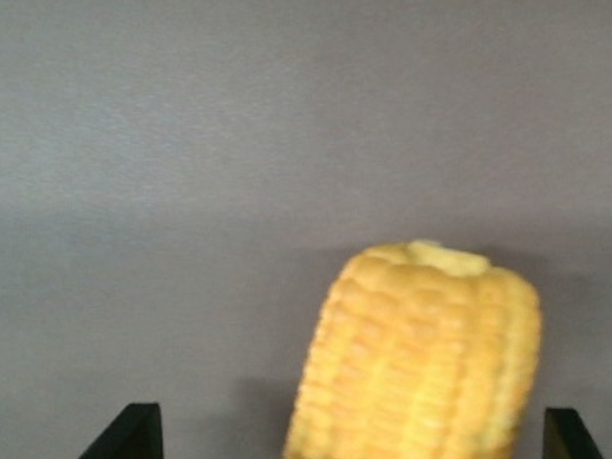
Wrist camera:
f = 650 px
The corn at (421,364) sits 14 cm from the camera.
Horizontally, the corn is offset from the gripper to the right.
